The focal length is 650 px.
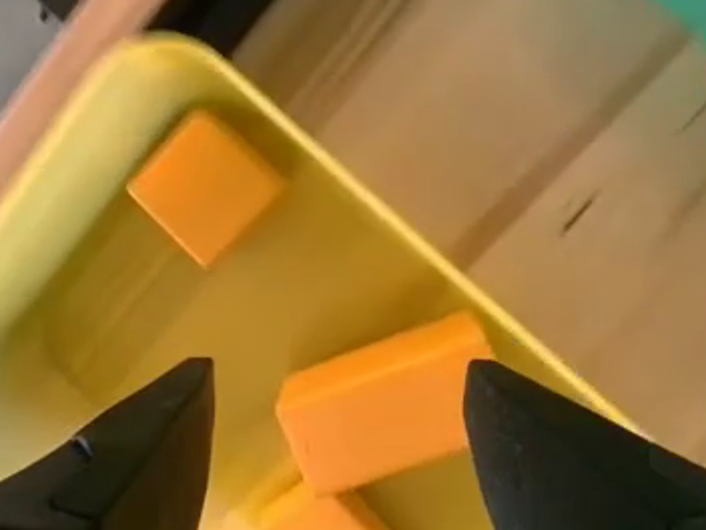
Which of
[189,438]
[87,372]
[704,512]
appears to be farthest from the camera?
[87,372]

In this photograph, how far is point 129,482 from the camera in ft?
0.205

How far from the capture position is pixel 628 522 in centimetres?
6.9

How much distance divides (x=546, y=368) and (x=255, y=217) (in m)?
0.100

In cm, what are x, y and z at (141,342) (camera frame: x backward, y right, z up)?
(-20.6, -6.9, -2.5)

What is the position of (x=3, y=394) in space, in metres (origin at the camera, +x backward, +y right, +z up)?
(-0.192, -0.109, -0.040)

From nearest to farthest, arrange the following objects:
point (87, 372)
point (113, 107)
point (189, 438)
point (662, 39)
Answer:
point (189, 438), point (113, 107), point (662, 39), point (87, 372)

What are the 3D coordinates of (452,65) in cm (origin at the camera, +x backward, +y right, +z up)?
(-19.1, 2.8, 5.7)

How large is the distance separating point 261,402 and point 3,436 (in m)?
0.078

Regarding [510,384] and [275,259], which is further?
[275,259]

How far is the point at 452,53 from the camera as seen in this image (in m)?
0.190

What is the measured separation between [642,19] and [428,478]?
14.9cm

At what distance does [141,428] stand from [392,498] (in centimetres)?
15.5

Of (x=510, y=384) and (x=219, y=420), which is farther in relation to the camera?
(x=219, y=420)

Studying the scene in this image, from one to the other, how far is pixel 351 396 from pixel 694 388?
0.107m

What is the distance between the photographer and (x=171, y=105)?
166 mm

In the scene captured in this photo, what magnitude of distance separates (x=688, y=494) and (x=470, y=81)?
5.71 inches

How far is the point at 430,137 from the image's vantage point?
194 millimetres

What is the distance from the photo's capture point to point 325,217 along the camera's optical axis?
198mm

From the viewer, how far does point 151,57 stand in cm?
13.1

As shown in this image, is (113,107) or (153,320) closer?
(113,107)

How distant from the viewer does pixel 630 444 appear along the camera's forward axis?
0.078 meters

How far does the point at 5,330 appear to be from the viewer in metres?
0.191
